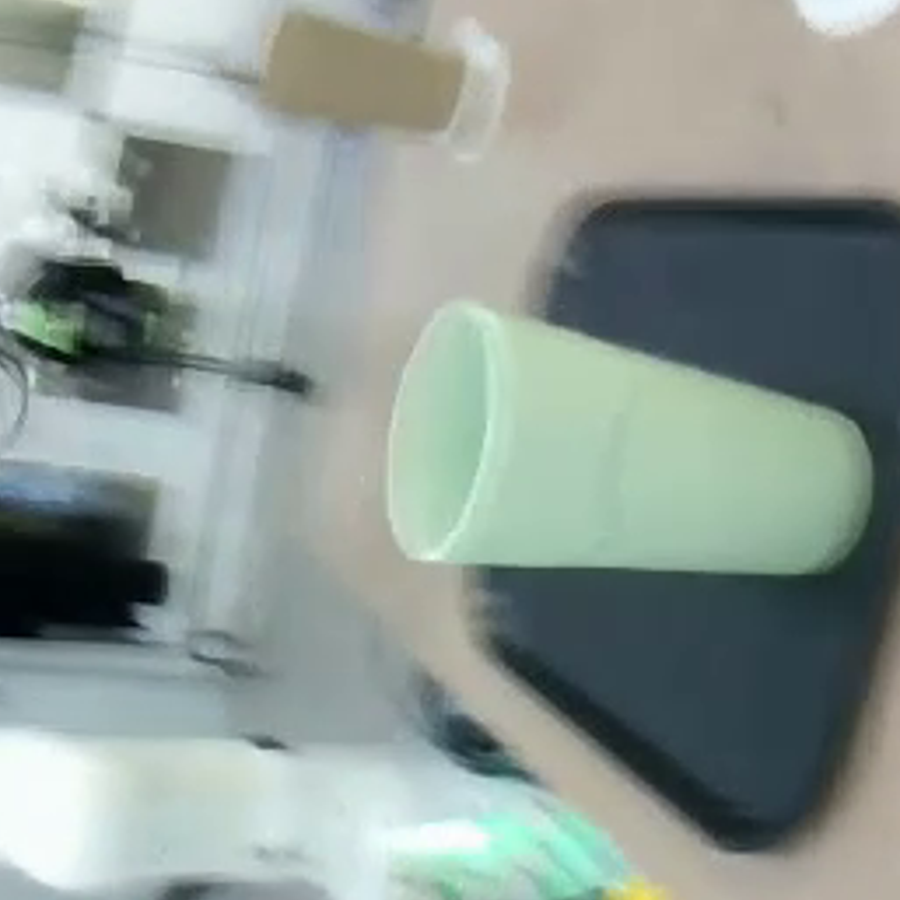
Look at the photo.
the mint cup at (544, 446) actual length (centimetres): 17.8
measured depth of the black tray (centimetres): 53.8
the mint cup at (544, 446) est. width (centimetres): 7.4
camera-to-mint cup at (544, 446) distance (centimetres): 39.2
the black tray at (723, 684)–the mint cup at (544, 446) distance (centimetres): 18.0
